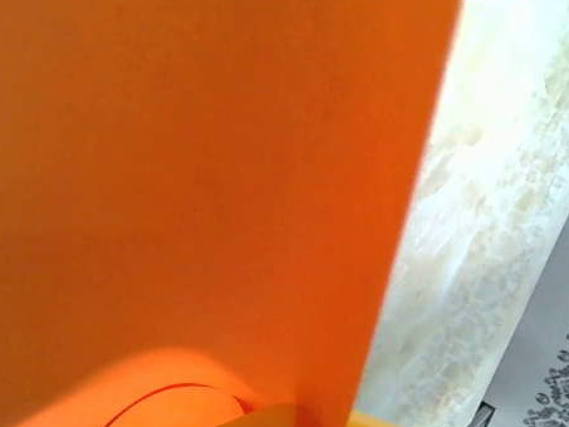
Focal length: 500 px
### Determine the additional camera distance of point (500, 118) over point (18, 171). [cm] No need to be exact. Return JSON.
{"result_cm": 14}

### 16 centimetres: is point (79, 34) farther than that from the camera? Return JSON.
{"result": false}

### How far away from the viewer does point (274, 305) sit? [cm] No need to be exact. Return JSON.
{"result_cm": 14}

